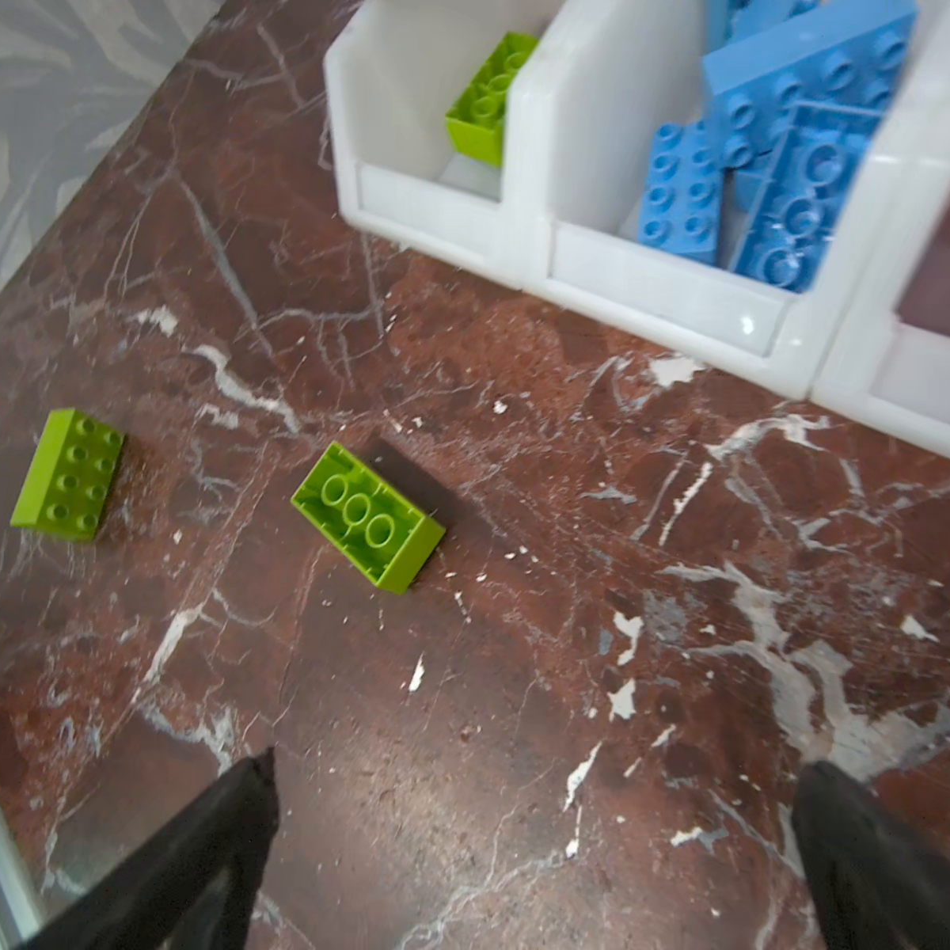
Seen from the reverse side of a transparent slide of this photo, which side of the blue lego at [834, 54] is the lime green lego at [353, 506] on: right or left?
Right
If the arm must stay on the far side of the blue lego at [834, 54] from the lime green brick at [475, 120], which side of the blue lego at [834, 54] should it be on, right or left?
Right
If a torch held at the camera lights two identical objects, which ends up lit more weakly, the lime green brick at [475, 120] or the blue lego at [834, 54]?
The lime green brick
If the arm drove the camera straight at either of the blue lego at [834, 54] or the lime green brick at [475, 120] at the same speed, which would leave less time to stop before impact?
The blue lego
